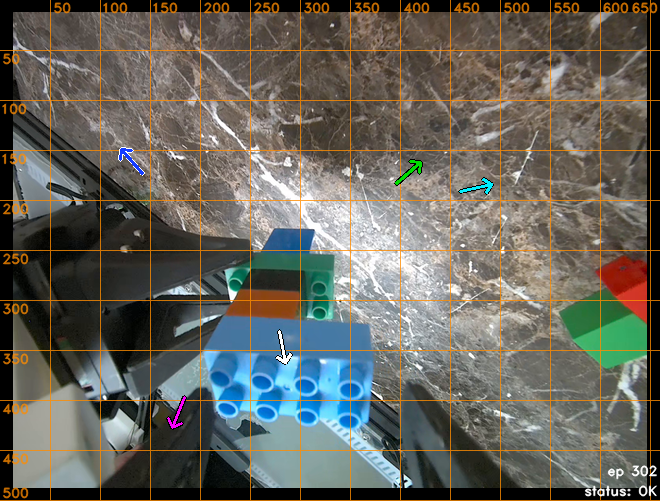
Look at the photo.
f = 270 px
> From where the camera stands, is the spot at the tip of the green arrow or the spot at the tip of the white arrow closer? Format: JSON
{"result": "spot at the tip of the white arrow"}
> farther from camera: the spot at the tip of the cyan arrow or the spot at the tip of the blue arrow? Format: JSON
{"result": "spot at the tip of the blue arrow"}
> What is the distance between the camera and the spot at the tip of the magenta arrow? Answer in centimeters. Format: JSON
{"result_cm": 7.0}
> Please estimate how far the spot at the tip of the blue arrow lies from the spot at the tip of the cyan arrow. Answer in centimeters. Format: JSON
{"result_cm": 44.3}
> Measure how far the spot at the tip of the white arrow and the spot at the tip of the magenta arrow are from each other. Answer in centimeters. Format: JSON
{"result_cm": 3.5}
